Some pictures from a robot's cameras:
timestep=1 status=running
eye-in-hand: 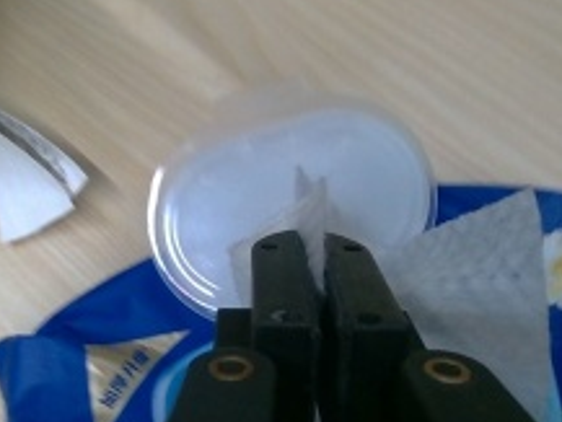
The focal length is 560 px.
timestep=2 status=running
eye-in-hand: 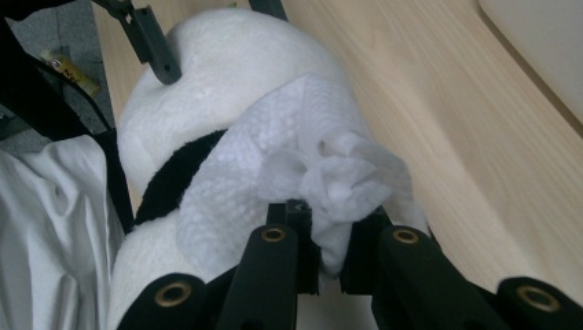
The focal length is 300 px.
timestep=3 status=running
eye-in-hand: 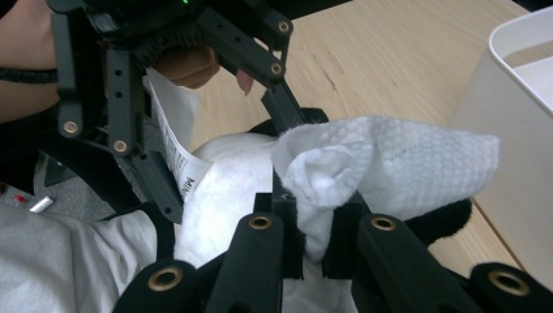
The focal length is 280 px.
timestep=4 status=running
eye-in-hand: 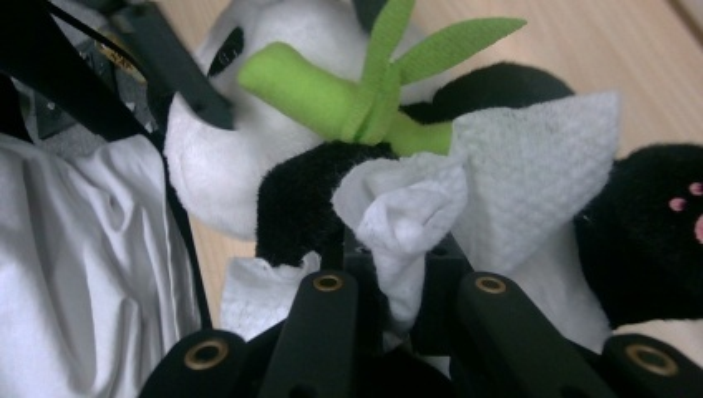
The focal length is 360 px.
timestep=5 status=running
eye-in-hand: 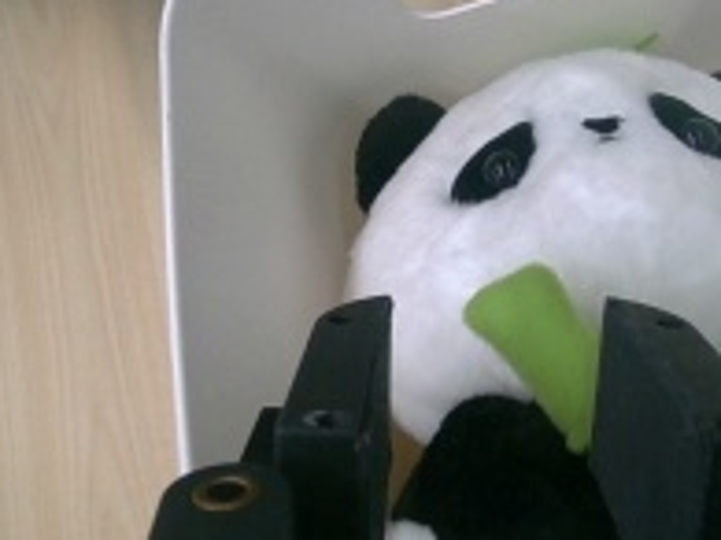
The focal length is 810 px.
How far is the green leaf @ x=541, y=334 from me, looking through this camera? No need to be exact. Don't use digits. six inches
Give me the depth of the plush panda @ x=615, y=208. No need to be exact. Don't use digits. seven inches
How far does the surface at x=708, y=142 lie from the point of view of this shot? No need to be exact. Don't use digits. seven inches
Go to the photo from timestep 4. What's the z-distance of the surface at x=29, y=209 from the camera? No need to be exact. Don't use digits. eleven inches
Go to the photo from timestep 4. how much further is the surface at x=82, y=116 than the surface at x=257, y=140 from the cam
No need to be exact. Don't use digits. thirteen inches
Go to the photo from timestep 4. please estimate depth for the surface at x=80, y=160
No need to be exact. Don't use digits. fourteen inches
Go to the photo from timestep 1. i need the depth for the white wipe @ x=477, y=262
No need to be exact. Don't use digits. five inches
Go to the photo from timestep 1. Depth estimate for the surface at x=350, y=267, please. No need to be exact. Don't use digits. four inches
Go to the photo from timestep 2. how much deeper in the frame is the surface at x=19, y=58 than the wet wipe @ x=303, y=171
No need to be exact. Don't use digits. eleven inches
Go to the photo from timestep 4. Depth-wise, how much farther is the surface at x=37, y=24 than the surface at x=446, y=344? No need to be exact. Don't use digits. eleven inches
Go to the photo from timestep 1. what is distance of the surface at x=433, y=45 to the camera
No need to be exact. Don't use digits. nine inches
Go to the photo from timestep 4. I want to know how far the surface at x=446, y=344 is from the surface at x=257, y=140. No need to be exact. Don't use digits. four inches
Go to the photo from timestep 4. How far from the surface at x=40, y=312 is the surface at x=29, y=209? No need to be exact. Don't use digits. four inches
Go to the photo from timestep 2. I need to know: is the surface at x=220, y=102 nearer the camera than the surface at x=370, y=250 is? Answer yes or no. no
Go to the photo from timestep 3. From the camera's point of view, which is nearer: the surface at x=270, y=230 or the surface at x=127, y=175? the surface at x=270, y=230
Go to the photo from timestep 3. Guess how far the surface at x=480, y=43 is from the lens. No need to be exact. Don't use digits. seventeen inches
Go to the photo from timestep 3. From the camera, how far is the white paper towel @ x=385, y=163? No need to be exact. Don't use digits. three inches
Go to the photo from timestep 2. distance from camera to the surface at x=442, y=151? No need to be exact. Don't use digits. nine inches
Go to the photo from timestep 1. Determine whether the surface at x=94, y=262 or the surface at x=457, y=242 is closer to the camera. the surface at x=457, y=242
